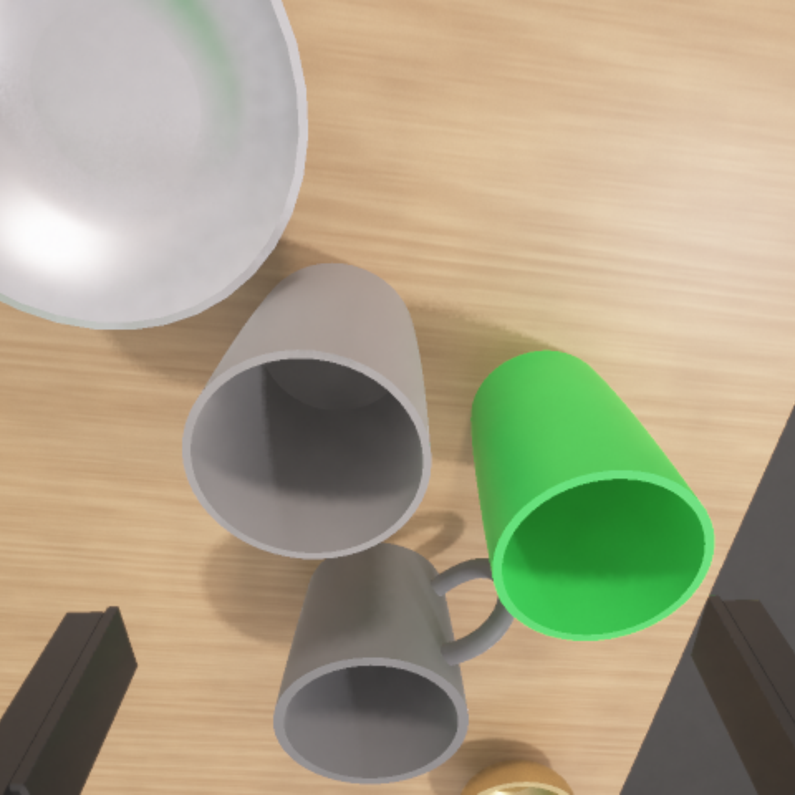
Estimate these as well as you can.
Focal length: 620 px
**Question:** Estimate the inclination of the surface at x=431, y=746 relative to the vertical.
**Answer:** Approximately 3 deg

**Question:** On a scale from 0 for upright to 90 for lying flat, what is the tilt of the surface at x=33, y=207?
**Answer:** Approximately 50 deg

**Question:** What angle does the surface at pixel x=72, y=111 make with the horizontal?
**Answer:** Approximately 0 deg

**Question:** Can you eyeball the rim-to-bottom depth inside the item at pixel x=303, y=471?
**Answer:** Approximately 95 mm

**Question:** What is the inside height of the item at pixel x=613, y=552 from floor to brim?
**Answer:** Approximately 95 mm

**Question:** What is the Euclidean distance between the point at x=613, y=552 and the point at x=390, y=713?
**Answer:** Approximately 157 mm

